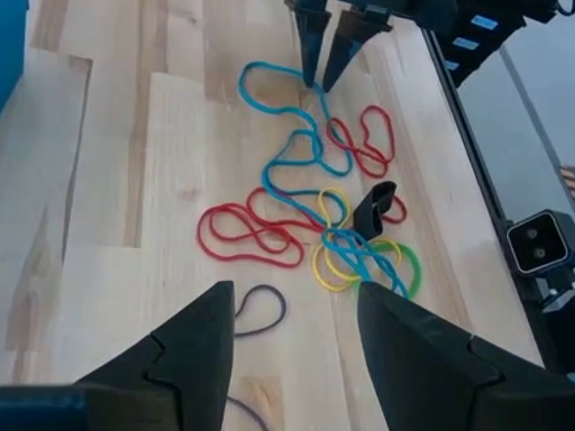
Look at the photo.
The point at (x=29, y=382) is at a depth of 205 mm.
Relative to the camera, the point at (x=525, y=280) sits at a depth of 381 mm.
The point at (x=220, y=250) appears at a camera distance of 284 mm.
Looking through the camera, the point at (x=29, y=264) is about 231 mm away.
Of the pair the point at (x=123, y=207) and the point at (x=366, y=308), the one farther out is the point at (x=123, y=207).
